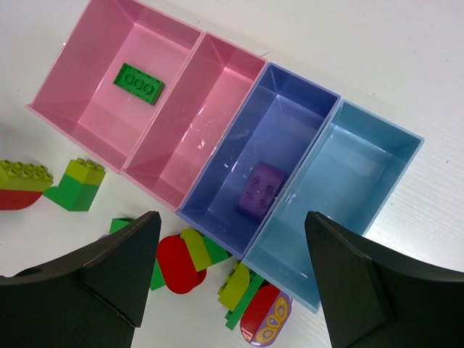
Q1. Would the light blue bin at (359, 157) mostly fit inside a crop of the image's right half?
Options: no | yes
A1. yes

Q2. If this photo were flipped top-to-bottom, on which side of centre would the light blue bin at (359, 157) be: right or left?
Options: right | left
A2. right

